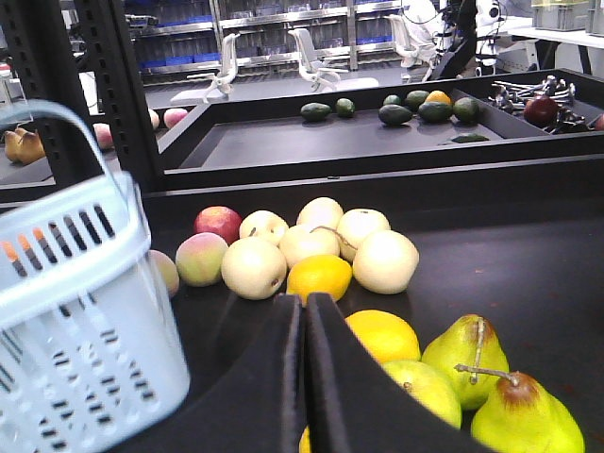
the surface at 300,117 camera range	1.590 m
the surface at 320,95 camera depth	1.578 m
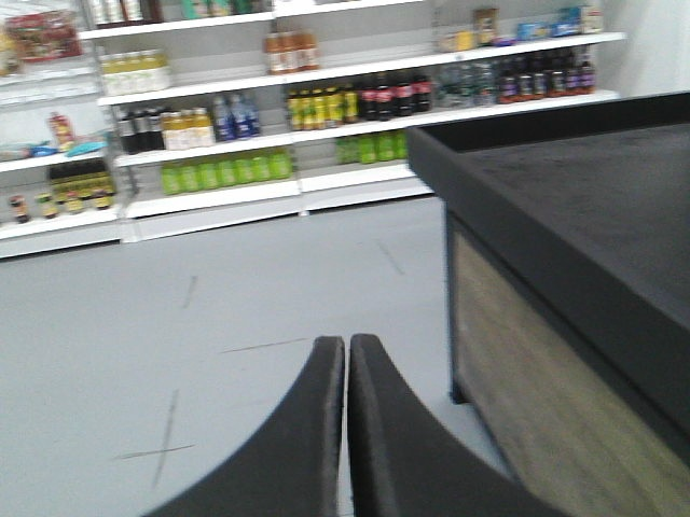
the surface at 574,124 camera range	1.274 m
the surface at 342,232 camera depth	2.661 m
